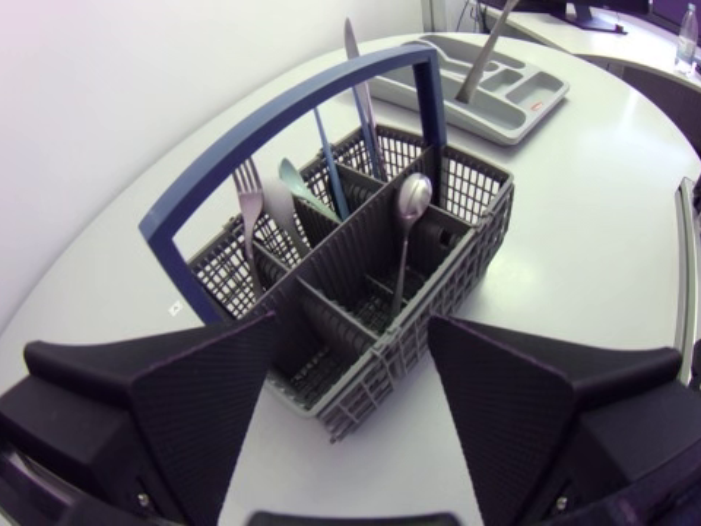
[request] Tell which is farther away: point (430, 393) or point (517, 34). Answer in a sentence.
[reply] I think point (517, 34).
[request] How much depth separates point (133, 81) from point (250, 22)? Tell me briefly.
[reply] Roughly 12.9 cm farther from the camera.
[request] Can you tell if point (456, 307) is closer to the camera than point (615, 403)?
[reply] no
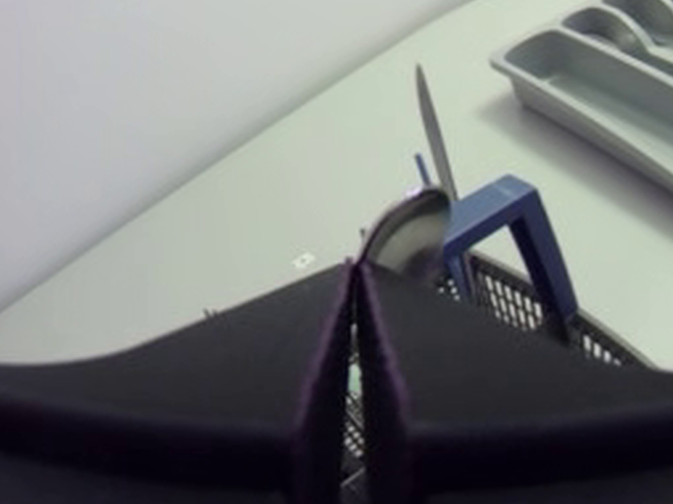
[request] Tell which is farther away: point (515, 135) or point (32, 186). Answer in a sentence.
[reply] I think point (32, 186).
[request] Can you tell if point (574, 56) is closer to the camera than point (35, 439)?
[reply] no
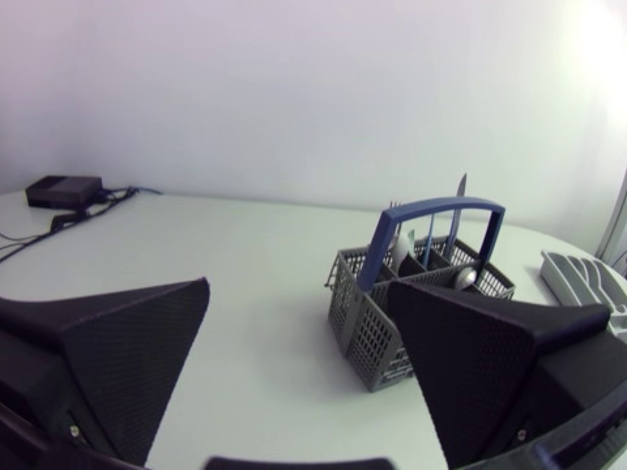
[request] Tell which is farther away: point (307, 171) or point (247, 52). Answer in a sentence.
[reply] I think point (307, 171).
[request] Can you tell if point (352, 306) is closer to the camera than point (89, 166)?
[reply] yes
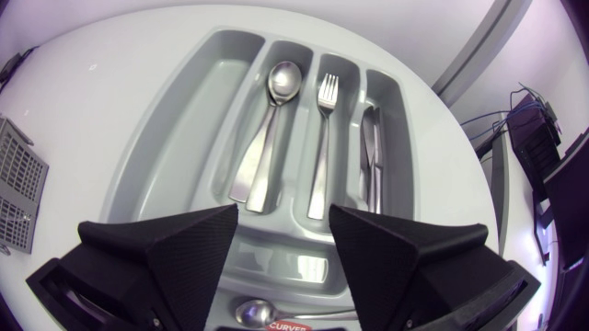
[request] Tell which is farther away: point (199, 221) or point (430, 268). Answer in a sentence.
[reply] I think point (199, 221).
[request] Can you tell if point (340, 69) is closer to the camera than point (313, 254)?
[reply] no
